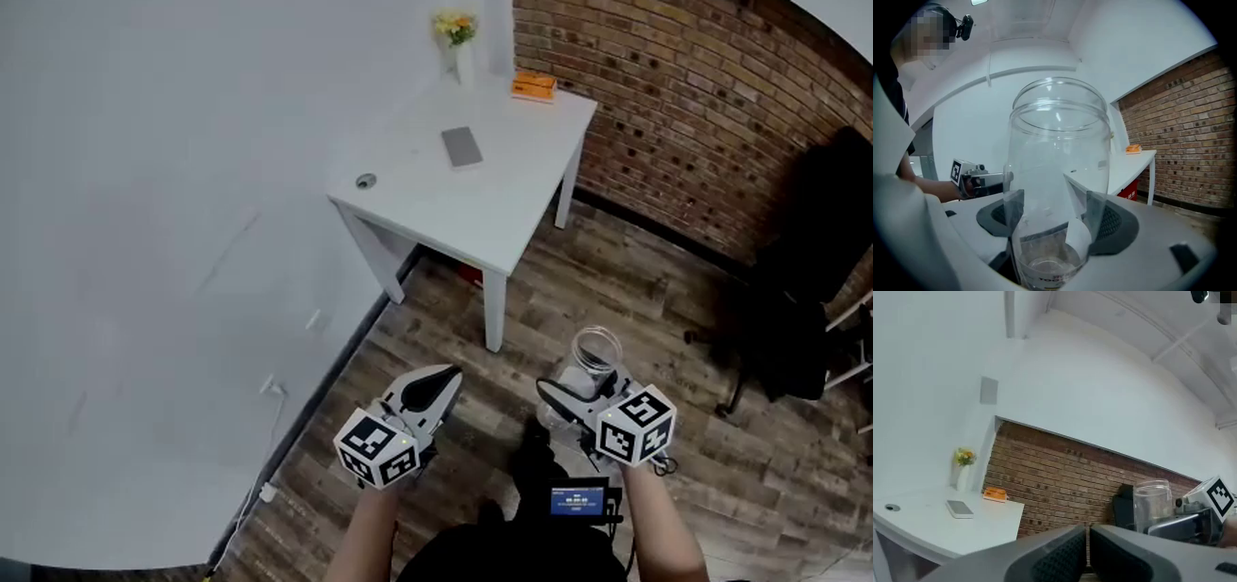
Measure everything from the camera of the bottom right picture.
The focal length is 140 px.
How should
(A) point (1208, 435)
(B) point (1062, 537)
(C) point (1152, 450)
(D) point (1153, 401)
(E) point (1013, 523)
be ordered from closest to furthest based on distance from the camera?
(B) point (1062, 537)
(E) point (1013, 523)
(C) point (1152, 450)
(D) point (1153, 401)
(A) point (1208, 435)

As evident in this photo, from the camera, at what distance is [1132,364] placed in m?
1.618

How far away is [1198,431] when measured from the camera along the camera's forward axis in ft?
5.382

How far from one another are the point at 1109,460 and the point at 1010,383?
1228 millimetres

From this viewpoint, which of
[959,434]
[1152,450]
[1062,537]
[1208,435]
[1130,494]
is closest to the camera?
[1062,537]

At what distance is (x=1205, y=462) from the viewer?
1545 millimetres

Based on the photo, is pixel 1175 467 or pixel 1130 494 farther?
pixel 1175 467

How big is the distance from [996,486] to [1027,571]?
133.2cm

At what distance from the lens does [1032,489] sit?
1255mm

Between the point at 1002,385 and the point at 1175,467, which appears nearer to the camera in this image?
the point at 1002,385

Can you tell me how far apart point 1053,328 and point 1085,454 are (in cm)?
148.1

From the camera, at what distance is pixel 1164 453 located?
141.2cm

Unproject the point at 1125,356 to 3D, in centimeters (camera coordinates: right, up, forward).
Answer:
(85.7, 108.7, 163.1)

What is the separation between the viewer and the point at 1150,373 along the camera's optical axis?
1660 mm

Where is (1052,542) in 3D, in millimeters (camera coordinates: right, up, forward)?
(-4, -60, 70)

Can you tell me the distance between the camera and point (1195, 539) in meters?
0.105

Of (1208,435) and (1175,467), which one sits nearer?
(1175,467)

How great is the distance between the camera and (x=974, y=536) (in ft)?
1.377

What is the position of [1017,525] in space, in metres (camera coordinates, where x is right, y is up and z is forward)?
(-0.194, -0.413, 0.601)

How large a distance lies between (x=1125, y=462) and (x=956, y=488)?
5.276ft

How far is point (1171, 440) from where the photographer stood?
147.7 cm

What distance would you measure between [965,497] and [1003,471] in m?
0.458

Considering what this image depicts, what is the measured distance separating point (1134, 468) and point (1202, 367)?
6.327 feet
